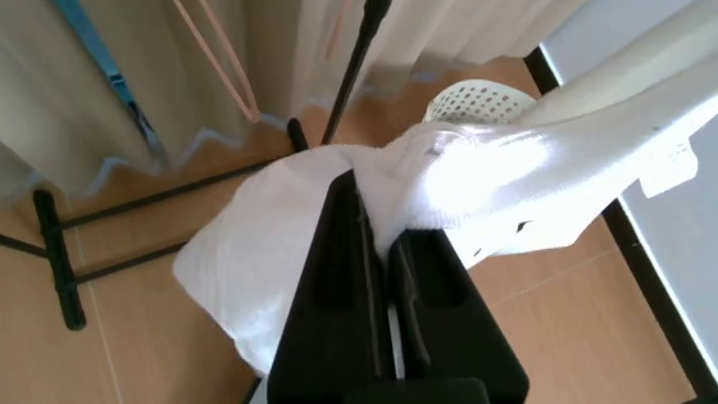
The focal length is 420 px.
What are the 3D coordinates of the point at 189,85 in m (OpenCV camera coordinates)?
(-0.419, -0.289, 1.010)

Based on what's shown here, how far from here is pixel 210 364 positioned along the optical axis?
1126 mm

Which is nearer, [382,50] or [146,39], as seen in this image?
[146,39]

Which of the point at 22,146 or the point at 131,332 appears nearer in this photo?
the point at 22,146

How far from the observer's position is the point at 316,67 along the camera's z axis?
47.85 inches

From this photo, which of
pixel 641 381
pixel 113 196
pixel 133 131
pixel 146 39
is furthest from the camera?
pixel 641 381

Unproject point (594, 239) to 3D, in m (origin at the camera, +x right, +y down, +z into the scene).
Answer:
(0.834, 0.132, 1.517)

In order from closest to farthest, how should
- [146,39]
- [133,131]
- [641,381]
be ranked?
[146,39] < [133,131] < [641,381]

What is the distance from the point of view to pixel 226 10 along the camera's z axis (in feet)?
2.57

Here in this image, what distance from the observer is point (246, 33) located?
94.6 centimetres

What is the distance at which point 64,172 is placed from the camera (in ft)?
3.44

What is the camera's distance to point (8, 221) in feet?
3.64

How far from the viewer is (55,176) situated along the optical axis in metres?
1.03

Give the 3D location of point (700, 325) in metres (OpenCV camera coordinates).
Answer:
(1.061, 0.383, 1.339)

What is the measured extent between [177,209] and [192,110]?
0.30 metres

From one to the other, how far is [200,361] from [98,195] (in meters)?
0.56

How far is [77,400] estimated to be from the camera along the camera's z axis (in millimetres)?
1033

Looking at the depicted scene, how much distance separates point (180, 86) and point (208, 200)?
382mm

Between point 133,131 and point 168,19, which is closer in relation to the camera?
point 168,19

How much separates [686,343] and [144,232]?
5.687ft

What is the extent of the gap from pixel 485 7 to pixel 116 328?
53.14 inches

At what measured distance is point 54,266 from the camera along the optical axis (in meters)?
1.07

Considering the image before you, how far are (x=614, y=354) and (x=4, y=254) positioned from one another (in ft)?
6.13
